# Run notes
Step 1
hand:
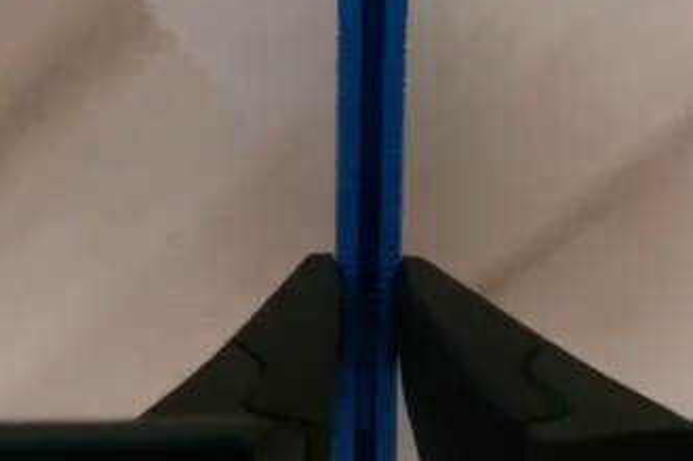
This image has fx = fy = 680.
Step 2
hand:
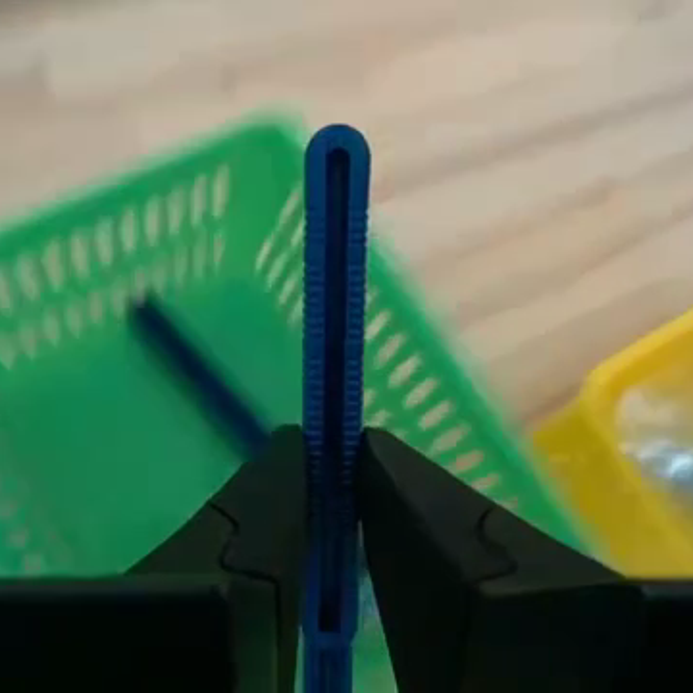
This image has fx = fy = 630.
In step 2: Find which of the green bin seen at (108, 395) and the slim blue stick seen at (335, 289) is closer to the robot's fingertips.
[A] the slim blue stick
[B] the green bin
A
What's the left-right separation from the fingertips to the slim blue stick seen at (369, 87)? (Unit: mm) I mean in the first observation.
Left: 1 millimetre.
